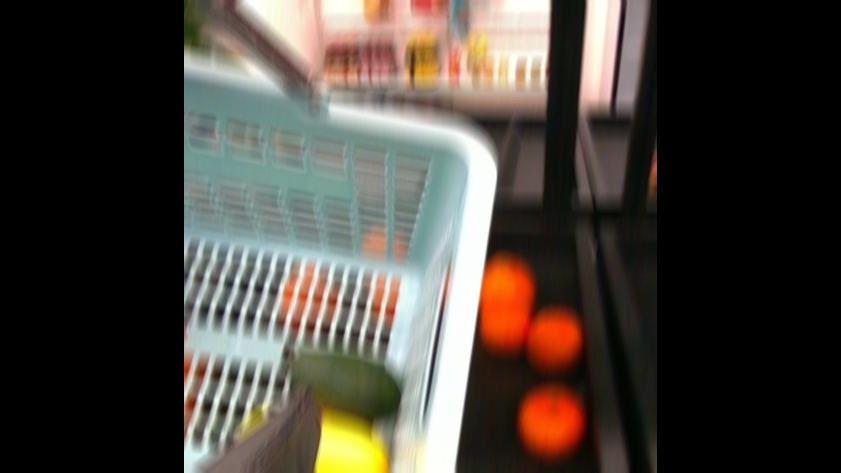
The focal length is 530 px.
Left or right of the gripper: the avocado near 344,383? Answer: Left.
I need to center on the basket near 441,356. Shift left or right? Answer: Left.
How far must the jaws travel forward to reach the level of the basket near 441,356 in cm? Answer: 17.3cm.
